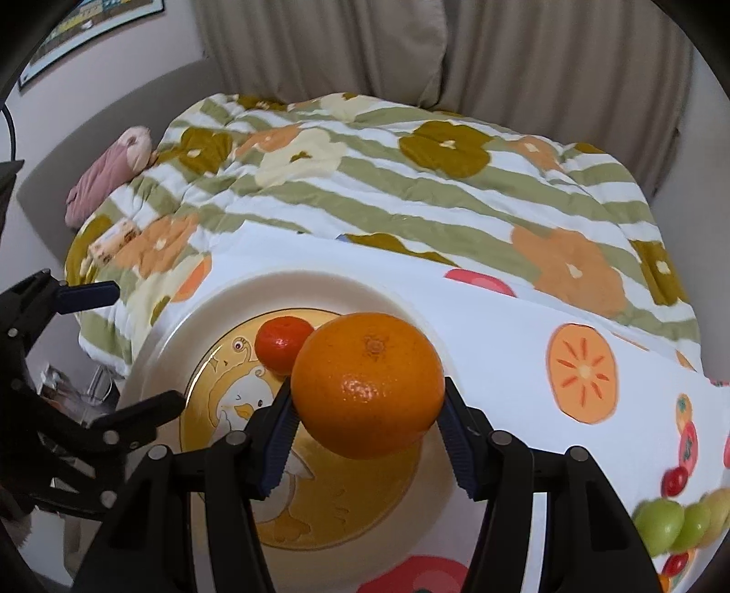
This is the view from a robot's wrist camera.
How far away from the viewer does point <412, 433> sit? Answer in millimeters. Roughly 85 millimeters from the viewpoint.
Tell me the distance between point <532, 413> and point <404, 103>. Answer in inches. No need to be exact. My estimate is 43 inches.
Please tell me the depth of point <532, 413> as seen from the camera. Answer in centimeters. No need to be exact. I'd say 16 centimeters.
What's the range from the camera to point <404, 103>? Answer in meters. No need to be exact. 0.83 meters.
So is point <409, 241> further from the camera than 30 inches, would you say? no
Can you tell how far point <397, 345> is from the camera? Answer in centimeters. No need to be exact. It's about 9 centimeters away.
